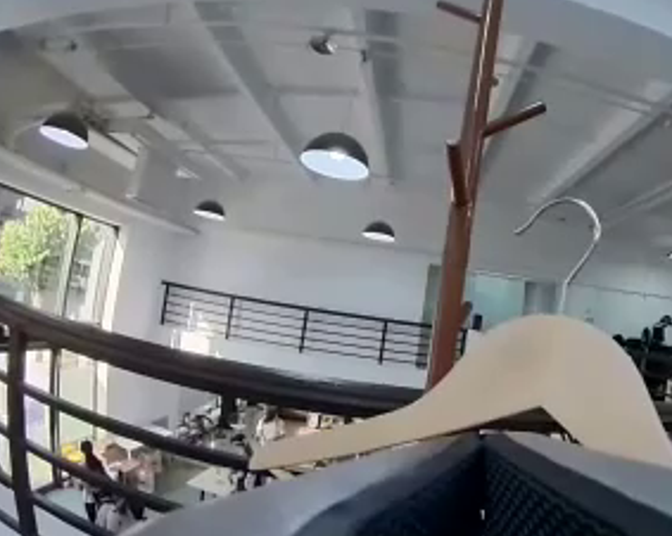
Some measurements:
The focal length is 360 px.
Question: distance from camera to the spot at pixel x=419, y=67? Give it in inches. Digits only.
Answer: 145

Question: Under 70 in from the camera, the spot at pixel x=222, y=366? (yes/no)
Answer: Yes.

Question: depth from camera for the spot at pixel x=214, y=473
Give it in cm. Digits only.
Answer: 549

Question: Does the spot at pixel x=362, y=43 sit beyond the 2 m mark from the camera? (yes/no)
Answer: Yes.

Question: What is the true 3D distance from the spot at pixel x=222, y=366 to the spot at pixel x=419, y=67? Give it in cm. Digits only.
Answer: 389

